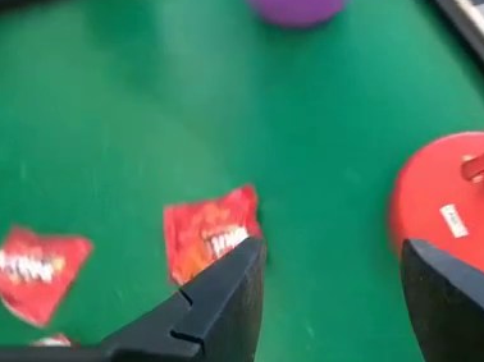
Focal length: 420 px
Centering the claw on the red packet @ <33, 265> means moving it 9.1 inches left and 4.6 inches down.
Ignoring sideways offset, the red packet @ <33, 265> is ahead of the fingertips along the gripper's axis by 7.7 inches.
